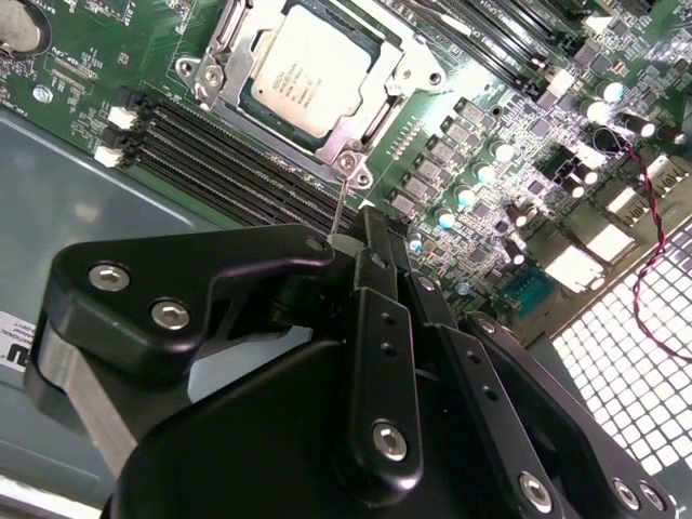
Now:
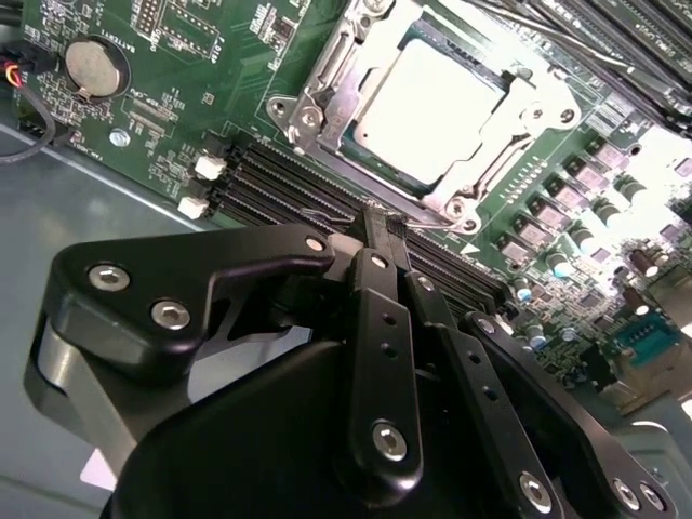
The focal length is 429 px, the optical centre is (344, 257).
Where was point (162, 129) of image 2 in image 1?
[82, 86]
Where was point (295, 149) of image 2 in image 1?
[201, 106]
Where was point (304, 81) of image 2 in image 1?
[207, 44]
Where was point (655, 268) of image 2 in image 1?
[524, 219]
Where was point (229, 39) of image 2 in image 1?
[140, 4]
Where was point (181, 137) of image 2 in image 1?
[100, 95]
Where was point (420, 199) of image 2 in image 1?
[314, 153]
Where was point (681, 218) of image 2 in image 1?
[544, 175]
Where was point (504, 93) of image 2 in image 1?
[376, 55]
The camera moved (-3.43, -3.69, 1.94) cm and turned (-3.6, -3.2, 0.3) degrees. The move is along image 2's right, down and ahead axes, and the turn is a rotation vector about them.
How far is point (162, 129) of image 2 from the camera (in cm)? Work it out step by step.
In image 1: (82, 86)
Lens distortion: small
With the camera's turn undone = (82, 86) rotated by (3.6, 3.2, -0.3) degrees = (106, 61)
Shift in y = 61 − 129 = -68 px
Pixels from centre = 61 − 257 = -196 px
Depth = (focal length × move down − pixels from centre × move ahead) ÷ shift = (429 × (-3.69) − (-196) × 1.94) ÷ (-68) = (-1583.01 − (-380.24)) ÷ (-68) = -1202.77 ÷ (-68) = 17.7 cm
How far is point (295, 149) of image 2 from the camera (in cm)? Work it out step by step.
In image 1: (201, 106)
Lens distortion: small
With the camera's turn undone = (201, 106) rotated by (3.6, 3.2, -0.3) degrees = (223, 79)
Shift in x = 223 − 295 = -72 px
Pixels from centre = 223 − 344 = -121 px
Depth = (focal length × move right − pixels from centre × move ahead) ÷ shift = (429 × (-3.43) − (-121) × 1.94) ÷ (-72) = (-1471.47 − (-234.74)) ÷ (-72) = -1236.73 ÷ (-72) = 17.2 cm
